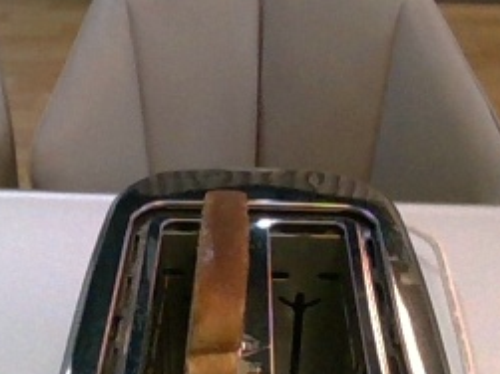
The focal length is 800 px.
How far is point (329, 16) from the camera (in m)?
0.871
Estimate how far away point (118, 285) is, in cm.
36.0
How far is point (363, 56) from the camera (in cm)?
86.9
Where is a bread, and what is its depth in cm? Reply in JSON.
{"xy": [214, 329], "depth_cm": 28.7}
